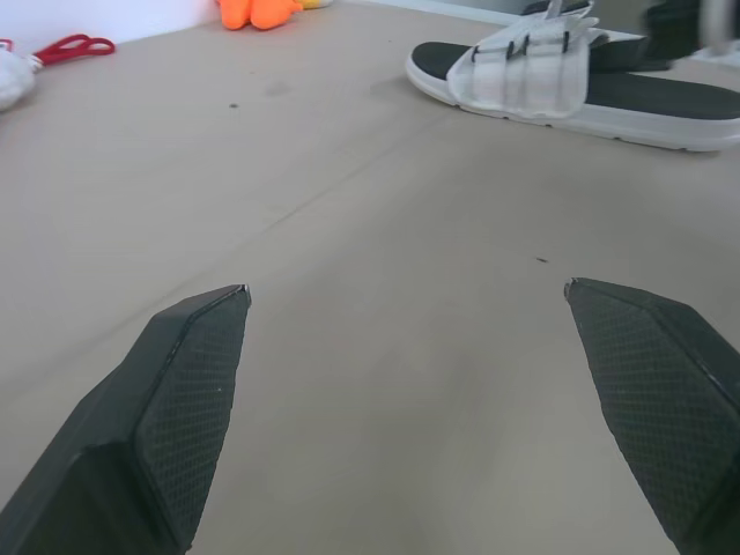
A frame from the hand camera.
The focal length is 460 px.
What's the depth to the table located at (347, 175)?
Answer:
About 28.6cm.
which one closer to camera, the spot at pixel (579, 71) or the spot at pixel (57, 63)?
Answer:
The spot at pixel (579, 71).
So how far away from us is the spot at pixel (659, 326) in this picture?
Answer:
About 7.1cm.
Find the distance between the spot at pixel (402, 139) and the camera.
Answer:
About 33.1cm.
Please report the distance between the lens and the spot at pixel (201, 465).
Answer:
About 7.3cm.
